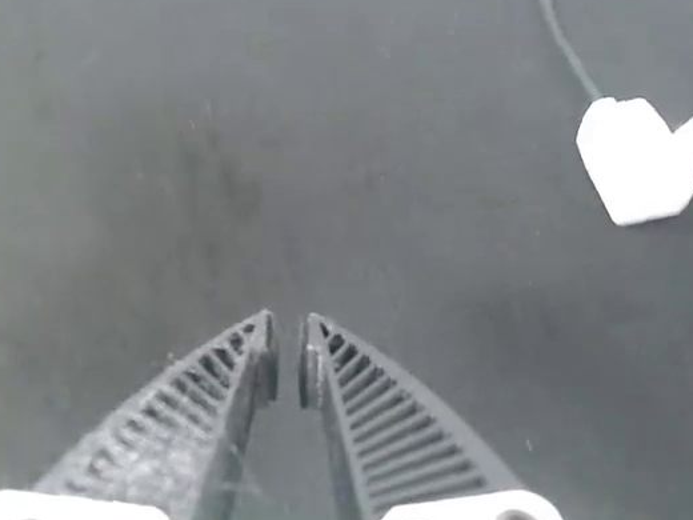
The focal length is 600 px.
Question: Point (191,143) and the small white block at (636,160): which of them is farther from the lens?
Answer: point (191,143)

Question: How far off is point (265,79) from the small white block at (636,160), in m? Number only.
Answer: 0.173

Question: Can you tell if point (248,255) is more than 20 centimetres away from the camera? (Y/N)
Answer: Y.

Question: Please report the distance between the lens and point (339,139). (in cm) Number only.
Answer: 27.9

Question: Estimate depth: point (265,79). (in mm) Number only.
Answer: 301

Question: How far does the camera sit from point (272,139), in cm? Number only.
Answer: 28.3

